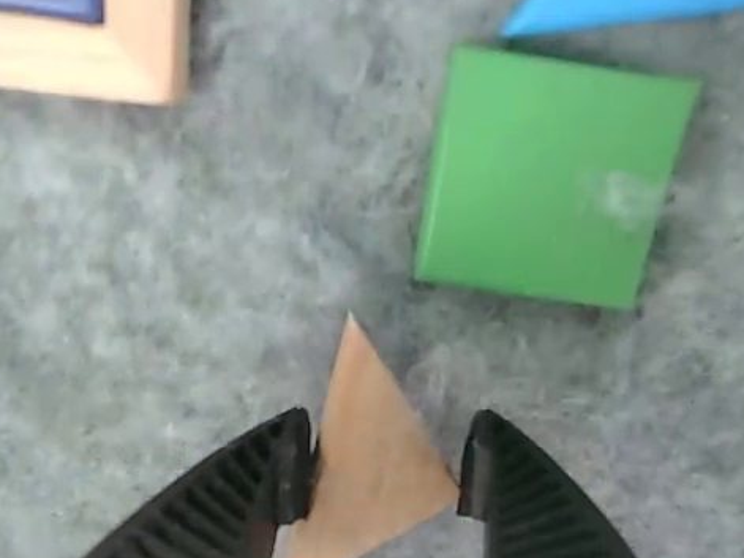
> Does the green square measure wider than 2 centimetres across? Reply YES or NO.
YES
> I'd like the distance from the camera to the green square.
10.6 centimetres
